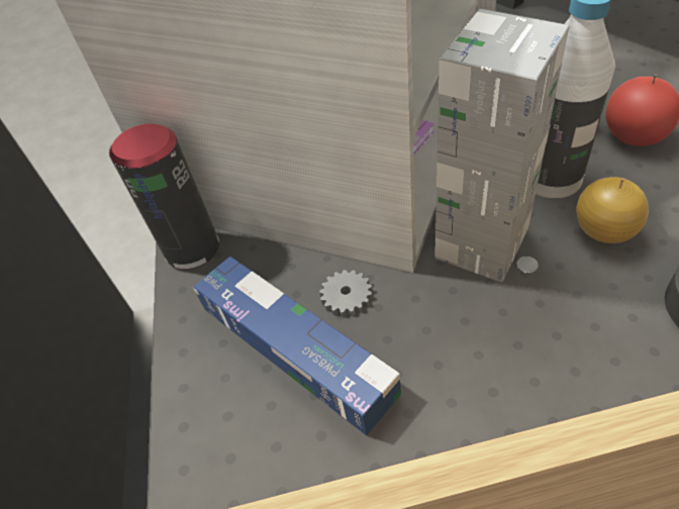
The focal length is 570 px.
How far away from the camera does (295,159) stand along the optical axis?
0.460 meters

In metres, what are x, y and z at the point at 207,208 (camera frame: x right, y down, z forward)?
(-0.127, -0.045, 0.561)

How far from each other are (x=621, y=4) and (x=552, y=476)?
2.486ft

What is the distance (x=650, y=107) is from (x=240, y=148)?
40.0 centimetres

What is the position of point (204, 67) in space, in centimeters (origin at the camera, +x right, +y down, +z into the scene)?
(-9.8, -13.7, 42.4)

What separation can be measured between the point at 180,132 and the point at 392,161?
0.189 metres

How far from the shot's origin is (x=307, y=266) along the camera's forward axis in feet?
1.758

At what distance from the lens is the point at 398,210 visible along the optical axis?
1.509 ft

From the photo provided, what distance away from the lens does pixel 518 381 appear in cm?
43.5

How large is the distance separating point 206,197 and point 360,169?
0.177 m

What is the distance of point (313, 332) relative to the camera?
445 millimetres

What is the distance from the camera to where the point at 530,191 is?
46.9cm

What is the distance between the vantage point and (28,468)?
0.842 m

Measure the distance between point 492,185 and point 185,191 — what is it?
25.4cm

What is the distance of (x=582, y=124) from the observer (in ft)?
1.601

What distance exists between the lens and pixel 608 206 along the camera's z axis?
47.5cm

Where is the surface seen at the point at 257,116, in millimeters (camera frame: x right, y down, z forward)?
(-63, -106, 441)

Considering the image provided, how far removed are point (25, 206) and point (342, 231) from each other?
2.392ft
